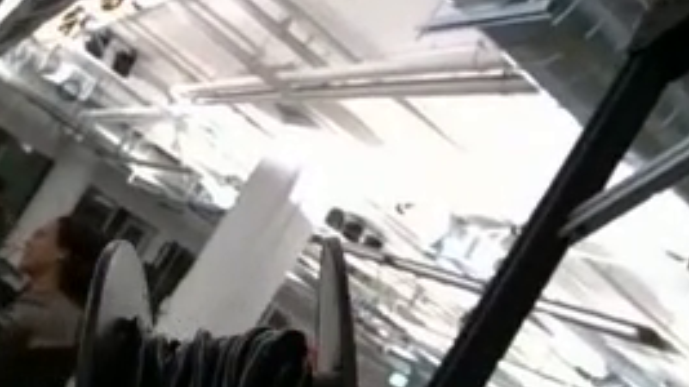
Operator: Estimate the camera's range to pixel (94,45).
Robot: About 5512 millimeters
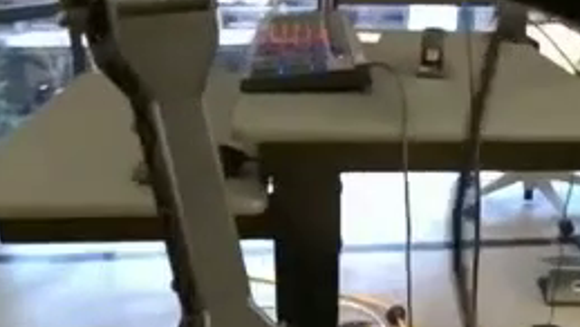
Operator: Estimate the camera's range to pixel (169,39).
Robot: About 462 millimeters
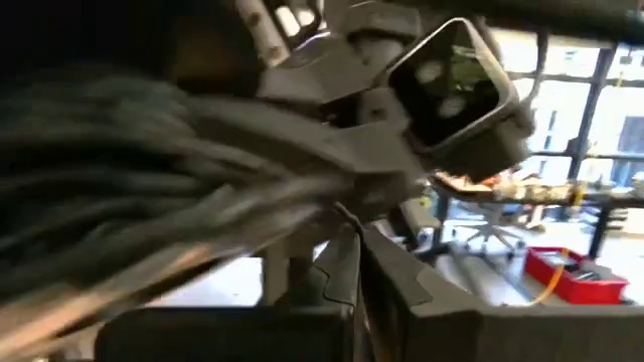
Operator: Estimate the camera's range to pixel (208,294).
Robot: About 2110 millimeters
